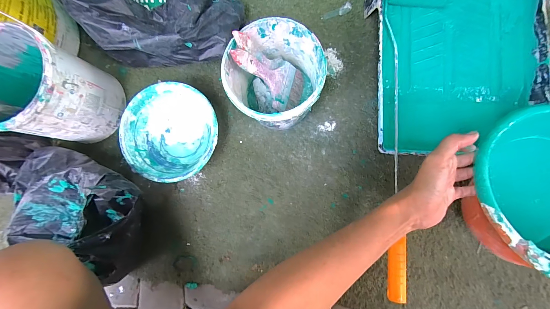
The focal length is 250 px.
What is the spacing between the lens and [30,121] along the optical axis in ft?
1.364

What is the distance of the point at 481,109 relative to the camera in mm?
489

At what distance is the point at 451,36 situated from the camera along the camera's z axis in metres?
0.501

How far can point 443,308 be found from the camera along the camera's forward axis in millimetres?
486

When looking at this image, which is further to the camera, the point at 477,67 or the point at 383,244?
the point at 477,67

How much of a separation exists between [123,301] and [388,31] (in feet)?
2.647

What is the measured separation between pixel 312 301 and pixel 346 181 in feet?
1.024

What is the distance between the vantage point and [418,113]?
1.657ft

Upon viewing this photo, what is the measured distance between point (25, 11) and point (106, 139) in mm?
279

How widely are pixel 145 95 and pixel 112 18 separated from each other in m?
0.143

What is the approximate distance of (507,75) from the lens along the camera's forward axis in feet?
1.590

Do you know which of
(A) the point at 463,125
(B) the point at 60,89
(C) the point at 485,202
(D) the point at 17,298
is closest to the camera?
(D) the point at 17,298

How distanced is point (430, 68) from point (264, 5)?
0.386m

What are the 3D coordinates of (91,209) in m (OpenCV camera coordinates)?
(-0.332, 0.099, 0.453)

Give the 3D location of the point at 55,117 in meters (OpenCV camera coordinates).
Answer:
(-0.389, -0.066, 0.442)

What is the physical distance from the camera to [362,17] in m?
0.553

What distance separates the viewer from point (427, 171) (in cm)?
27.7

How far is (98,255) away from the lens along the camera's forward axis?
1.420 feet

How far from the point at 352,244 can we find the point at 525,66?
1.689 ft

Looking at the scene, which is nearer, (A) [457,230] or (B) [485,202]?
(B) [485,202]

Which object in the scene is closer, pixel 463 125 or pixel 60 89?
pixel 60 89

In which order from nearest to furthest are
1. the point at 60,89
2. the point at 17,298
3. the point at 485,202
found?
the point at 17,298, the point at 485,202, the point at 60,89

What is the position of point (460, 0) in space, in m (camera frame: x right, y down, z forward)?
(0.367, -0.305, 0.494)
